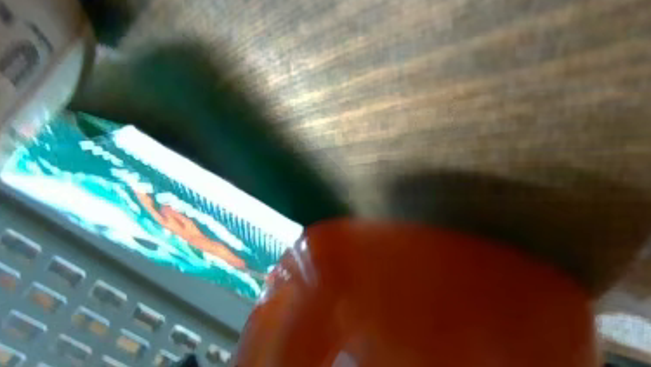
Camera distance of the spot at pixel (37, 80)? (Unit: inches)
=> 3.5
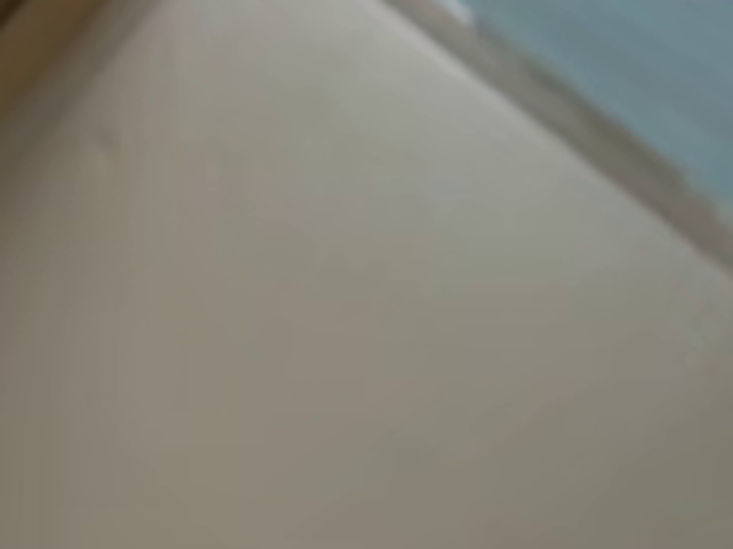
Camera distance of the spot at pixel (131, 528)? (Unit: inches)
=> 29.1
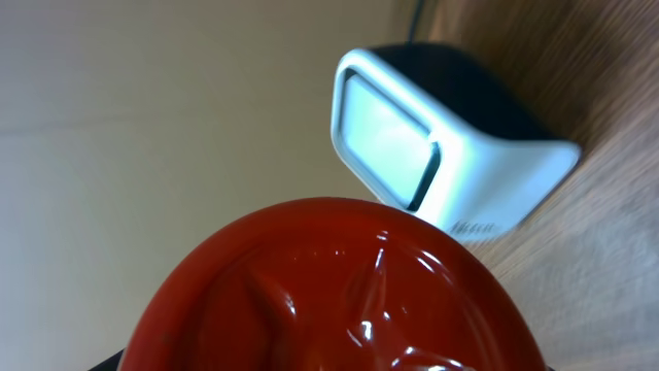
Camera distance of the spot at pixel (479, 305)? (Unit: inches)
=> 2.8
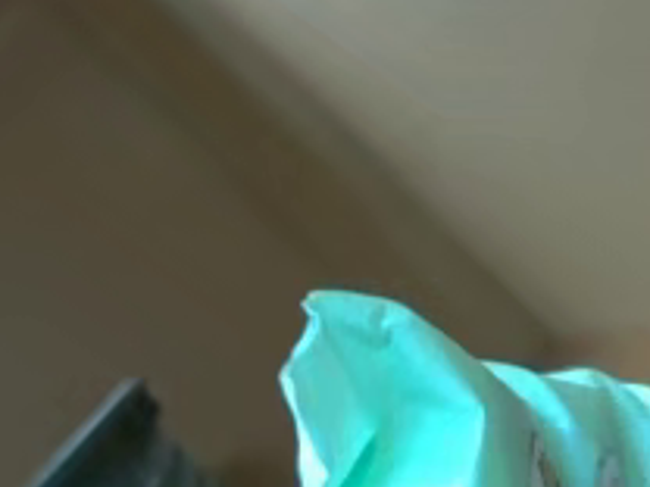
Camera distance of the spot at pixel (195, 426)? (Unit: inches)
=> 39.7
